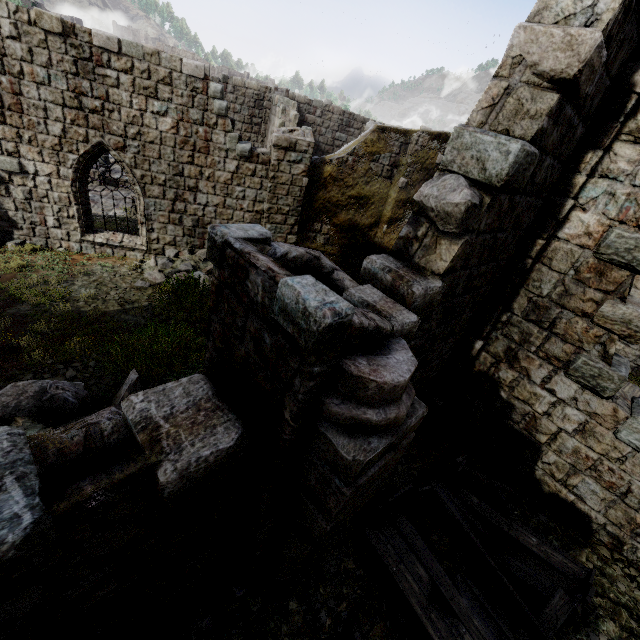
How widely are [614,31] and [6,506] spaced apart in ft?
20.0

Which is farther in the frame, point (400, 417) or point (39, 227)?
point (39, 227)

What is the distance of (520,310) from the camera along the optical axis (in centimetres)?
581

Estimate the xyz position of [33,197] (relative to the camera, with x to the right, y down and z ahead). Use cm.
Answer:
(-918, -392, 1025)

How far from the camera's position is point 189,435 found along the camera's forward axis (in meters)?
2.21

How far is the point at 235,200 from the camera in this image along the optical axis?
11.5 meters

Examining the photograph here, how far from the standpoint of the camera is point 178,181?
10.8m

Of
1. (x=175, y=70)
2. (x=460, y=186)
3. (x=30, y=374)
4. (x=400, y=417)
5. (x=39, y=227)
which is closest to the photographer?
(x=400, y=417)

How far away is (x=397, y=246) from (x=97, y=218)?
15986mm

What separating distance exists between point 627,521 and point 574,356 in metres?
2.88

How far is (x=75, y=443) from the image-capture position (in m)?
2.14

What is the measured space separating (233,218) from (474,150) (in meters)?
10.0

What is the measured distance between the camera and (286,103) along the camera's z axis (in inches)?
536

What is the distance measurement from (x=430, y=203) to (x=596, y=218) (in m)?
3.46

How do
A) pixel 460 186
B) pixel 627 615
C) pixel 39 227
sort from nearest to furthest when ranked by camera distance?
pixel 460 186 < pixel 627 615 < pixel 39 227

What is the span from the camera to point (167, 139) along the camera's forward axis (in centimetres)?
1009

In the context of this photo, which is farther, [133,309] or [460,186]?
[133,309]

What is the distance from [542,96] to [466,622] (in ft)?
19.9

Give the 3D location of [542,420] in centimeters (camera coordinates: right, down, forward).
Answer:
(412, 186, 592)

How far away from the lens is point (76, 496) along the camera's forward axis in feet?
5.71

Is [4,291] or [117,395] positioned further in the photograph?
[4,291]

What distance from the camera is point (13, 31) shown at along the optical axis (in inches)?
322

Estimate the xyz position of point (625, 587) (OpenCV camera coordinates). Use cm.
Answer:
(486, 426, 509)
